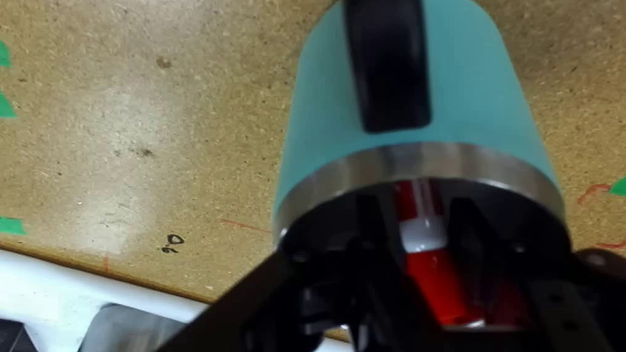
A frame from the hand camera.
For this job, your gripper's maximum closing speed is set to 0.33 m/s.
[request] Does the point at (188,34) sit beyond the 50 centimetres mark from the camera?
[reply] No
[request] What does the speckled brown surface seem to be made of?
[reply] It seems to be made of particle board or a similar pressed-wood board.
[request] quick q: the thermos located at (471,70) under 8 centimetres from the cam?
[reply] No
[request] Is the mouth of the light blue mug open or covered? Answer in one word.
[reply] Open
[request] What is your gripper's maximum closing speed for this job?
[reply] The maximum closing speed is 0.33 m/s.
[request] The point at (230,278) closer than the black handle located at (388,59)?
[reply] No
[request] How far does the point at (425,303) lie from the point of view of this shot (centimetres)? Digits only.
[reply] 9.4
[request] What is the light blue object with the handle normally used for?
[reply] It is normally used for holding a drink.
